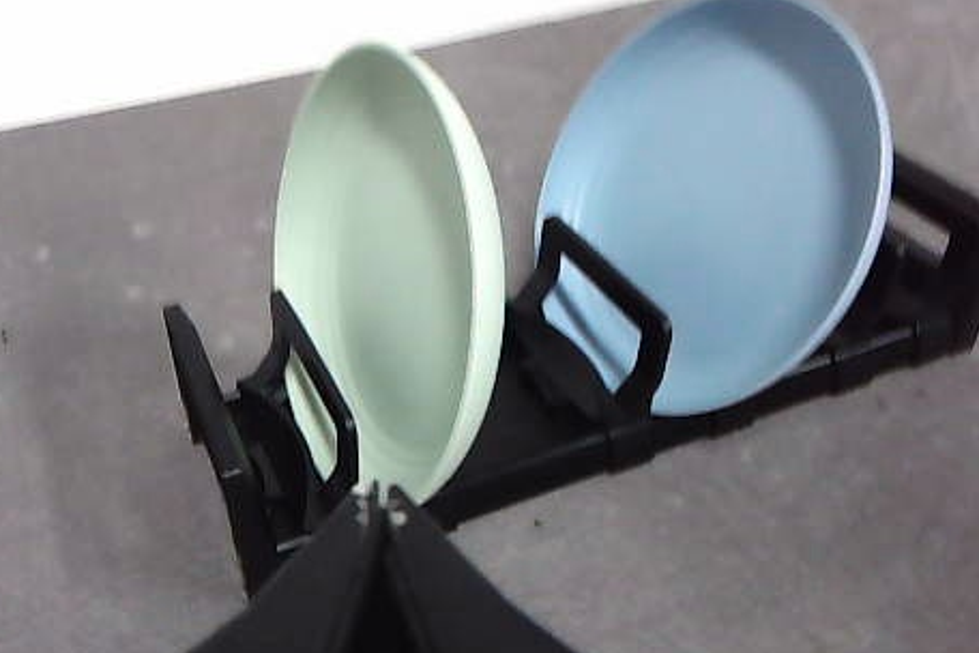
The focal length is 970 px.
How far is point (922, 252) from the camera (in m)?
0.489
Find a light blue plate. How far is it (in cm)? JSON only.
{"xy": [722, 160], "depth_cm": 49.2}
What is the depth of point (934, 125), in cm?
70.1
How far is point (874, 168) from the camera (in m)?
0.436
